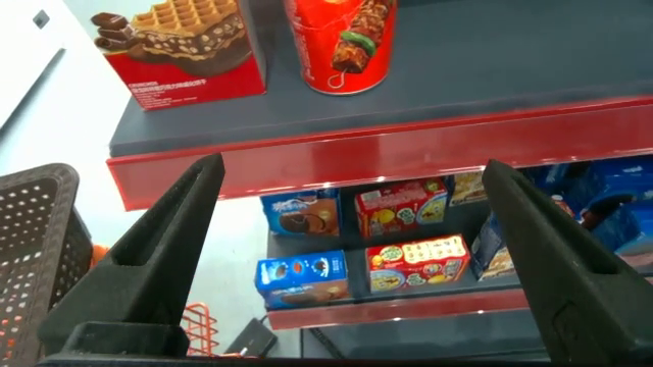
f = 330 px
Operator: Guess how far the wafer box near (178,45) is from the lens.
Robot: 21.4 centimeters or so.
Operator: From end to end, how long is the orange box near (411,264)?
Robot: Probably 15.4 centimeters.
